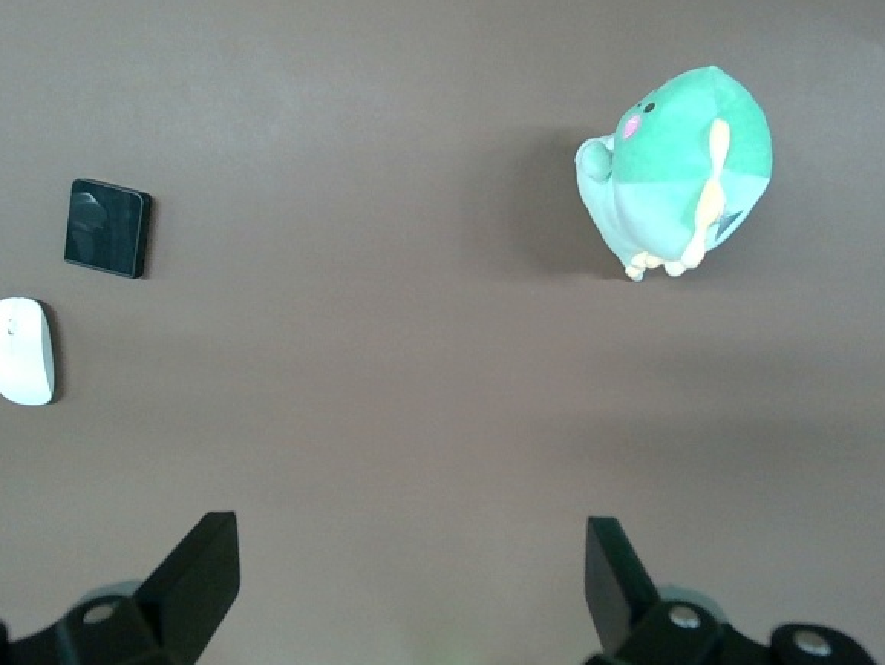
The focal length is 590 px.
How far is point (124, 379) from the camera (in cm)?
61.5
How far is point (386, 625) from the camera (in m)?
0.65
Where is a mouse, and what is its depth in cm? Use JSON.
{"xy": [19, 339], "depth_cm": 59.1}
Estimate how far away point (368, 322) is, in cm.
59.0
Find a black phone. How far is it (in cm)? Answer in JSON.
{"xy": [107, 213], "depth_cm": 57.3}
